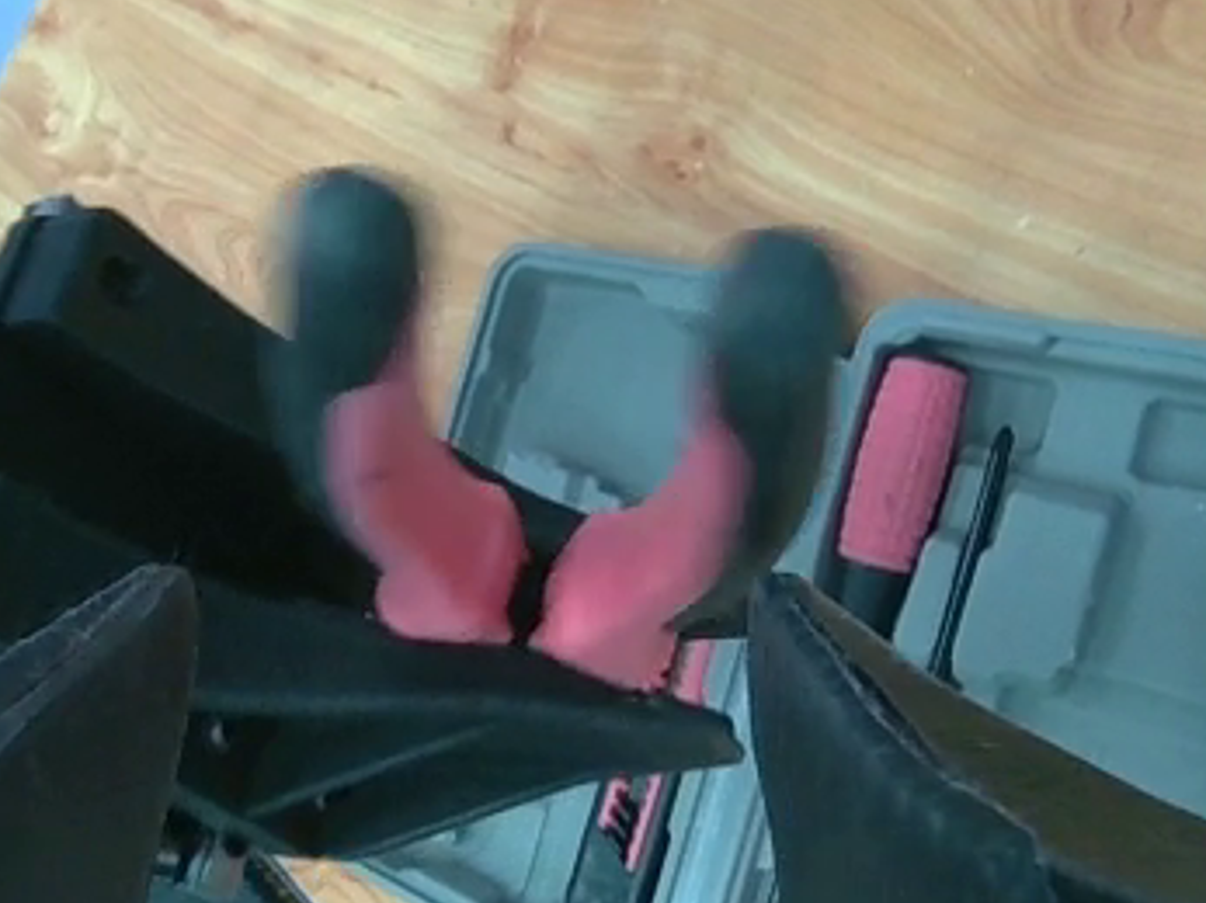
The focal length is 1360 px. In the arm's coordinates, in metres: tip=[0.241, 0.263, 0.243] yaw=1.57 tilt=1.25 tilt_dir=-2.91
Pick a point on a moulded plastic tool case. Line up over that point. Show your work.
Moulded plastic tool case: pixel (1186, 508)
Going straight down, the gripper lands at: (1033, 743)
Gap right in the picture ≈ 0.044 m
Gap up in the picture ≈ 0.050 m
Picture right, in the arm's axes = (cos(yaw), sin(yaw)) = (cos(1.57), sin(1.57)) = (0.001, 1.000)
Picture up, in the arm's axes = (-sin(yaw), cos(yaw)) = (-1.000, 0.001)
Move = gap right × picture right + gap up × picture up = 0.044 × (0.001, 1.000) + 0.050 × (-1.000, 0.001) = (-0.050, 0.044) m
New position = tip + move = (0.241, 0.263) + (-0.050, 0.044) = (0.191, 0.307) m
Length of the move = √((-0.050)² + 0.044²) = 0.067 m
Lined up before the move (within 0.02 m)? 0.067 ≥ 0.02, so no
